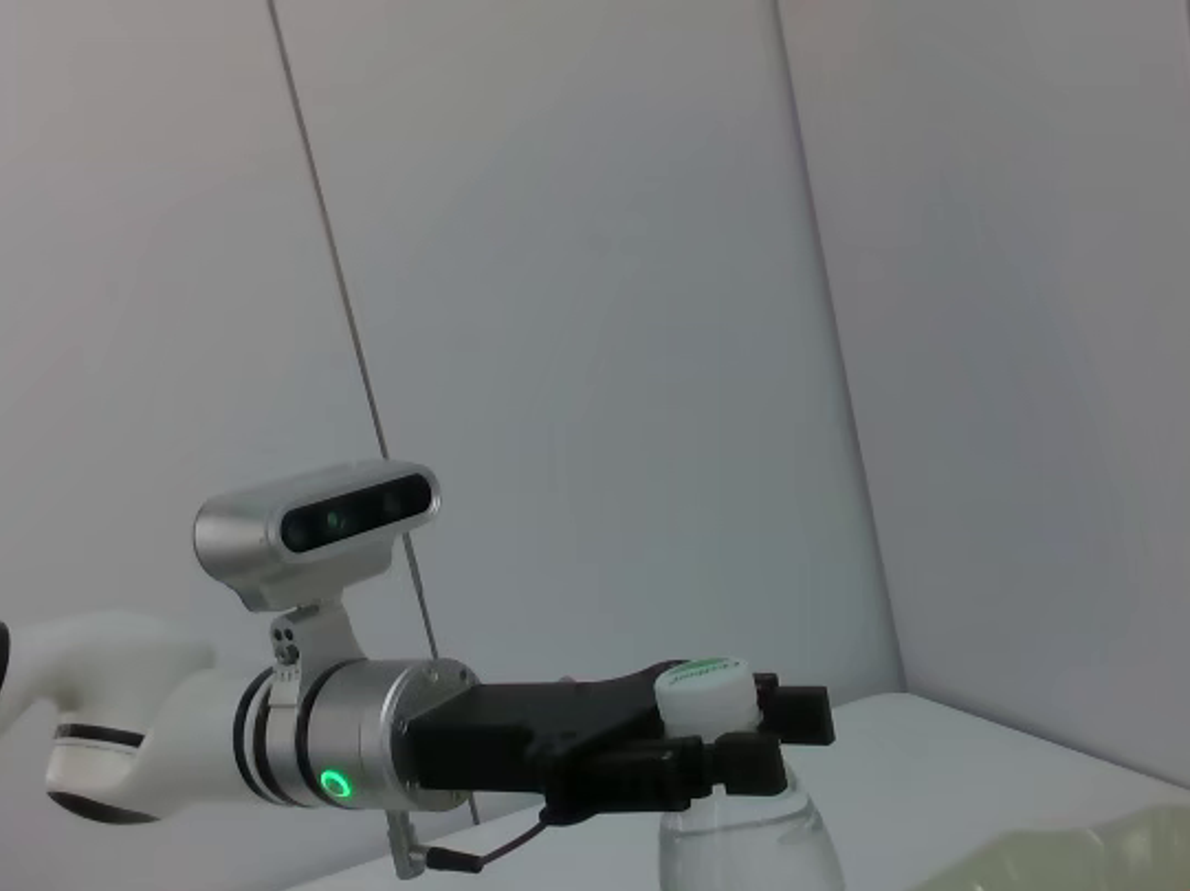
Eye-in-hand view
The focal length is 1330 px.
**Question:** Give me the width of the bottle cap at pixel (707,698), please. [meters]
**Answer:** Somewhere near 0.033 m.

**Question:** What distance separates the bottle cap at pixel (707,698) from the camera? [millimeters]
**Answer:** 432 mm.

